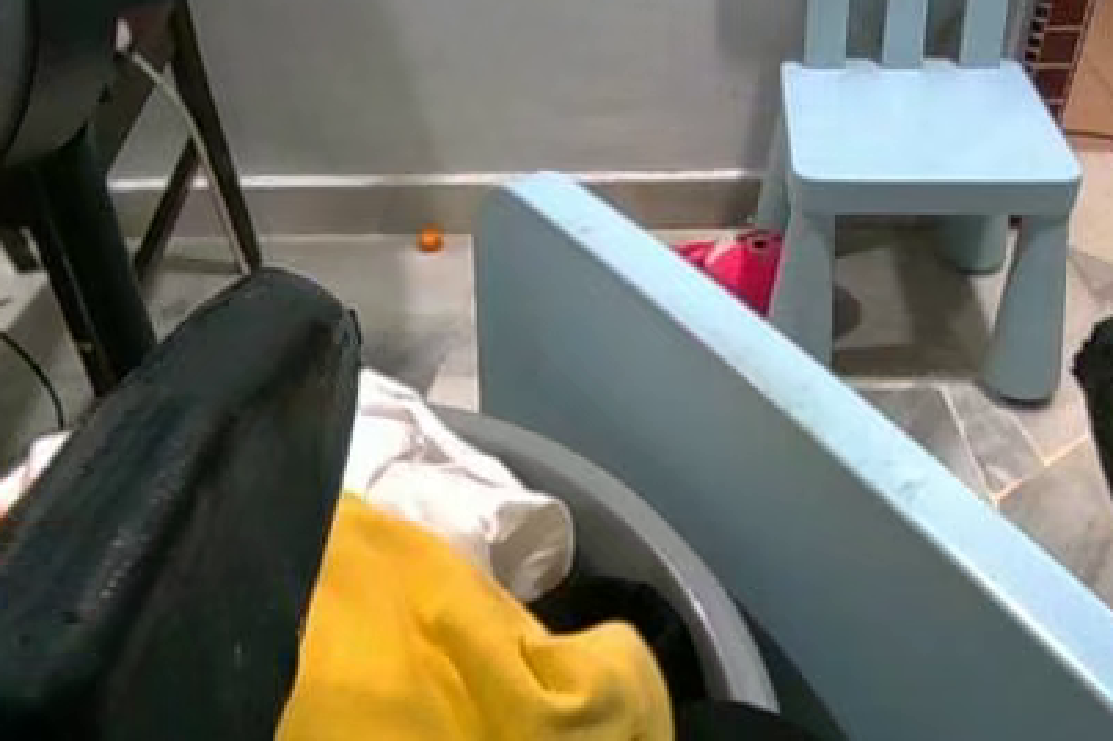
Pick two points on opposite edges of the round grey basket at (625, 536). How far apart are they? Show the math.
Real span ≈ 3.4 cm
Opposite edges: (588, 575), (652, 510)
Span in the image = sqrt((652 - 588)^2 + (575 - 510)^2) = 91 px
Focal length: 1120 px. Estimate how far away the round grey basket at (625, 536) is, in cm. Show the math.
Depth = focal length * real span / span in the image = 1120 * 3.4 / 91 = 41.8 cm
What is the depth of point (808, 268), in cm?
120.6
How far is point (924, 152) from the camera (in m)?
1.18
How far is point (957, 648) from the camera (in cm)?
32.6
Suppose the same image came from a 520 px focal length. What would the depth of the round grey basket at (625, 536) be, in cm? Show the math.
Depth = focal length * real span / span in the image = 520 * 3.4 / 91 = 19.4 cm
